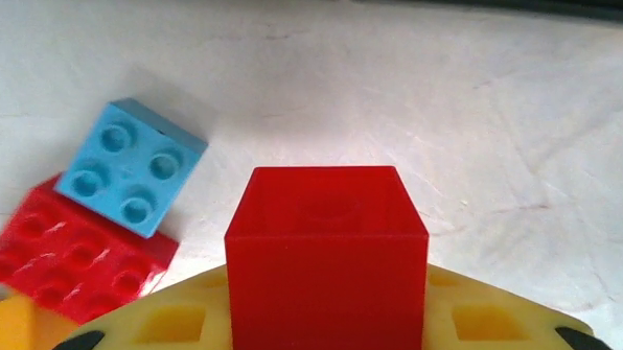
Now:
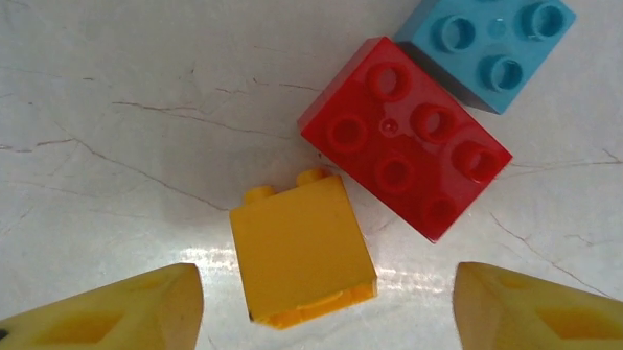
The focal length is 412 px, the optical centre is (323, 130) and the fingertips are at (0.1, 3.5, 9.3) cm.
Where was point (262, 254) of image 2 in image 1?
out of view
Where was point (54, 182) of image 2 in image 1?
out of view
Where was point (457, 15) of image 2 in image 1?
[92, 166]
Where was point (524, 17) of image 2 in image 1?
[149, 163]
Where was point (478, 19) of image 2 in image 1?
[111, 167]
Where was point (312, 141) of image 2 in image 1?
out of view
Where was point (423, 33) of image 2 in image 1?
[66, 183]
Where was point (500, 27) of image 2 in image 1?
[131, 172]
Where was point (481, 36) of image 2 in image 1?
[116, 179]
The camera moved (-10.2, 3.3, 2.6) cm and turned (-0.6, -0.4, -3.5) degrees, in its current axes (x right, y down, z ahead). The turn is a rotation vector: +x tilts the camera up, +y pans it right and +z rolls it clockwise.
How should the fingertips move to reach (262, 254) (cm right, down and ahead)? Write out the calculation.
Same point in image 1: out of view, so can't triangulate
Estimated depth ≈ 10.2 cm
Right of the camera = (x - centre x) · depth / focal length = (262 - 323) · 10.2 / 412 = -1.5 cm
Down from the camera = (y - centre y) · depth / focal length = (254 - 130) · 10.2 / 412 = 3.1 cm
From the fingertips = (right, down, depth) - fingertips = (-1.5, 3.1, 10.2) - (0.1, 3.5, 9.3) = (-1.6, -0.4, 0.9) cm
Between the fingers? maybe
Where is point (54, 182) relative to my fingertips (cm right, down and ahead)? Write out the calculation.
Same point in image 1: out of view, so can't triangulate
Estimated depth ≈ 11.5 cm
Right of the camera = (x - centre x) · depth / focal length = (54 - 323) · 11.5 / 412 = -7.5 cm
Down from the camera = (y - centre y) · depth / focal length = (182 - 130) · 11.5 / 412 = 1.5 cm
From the fingertips = (right, down, depth) - fingertips = (-7.5, 1.5, 11.5) - (0.1, 3.5, 9.3) = (-7.6, -2.0, 2.2) cm
Between the fingers? no
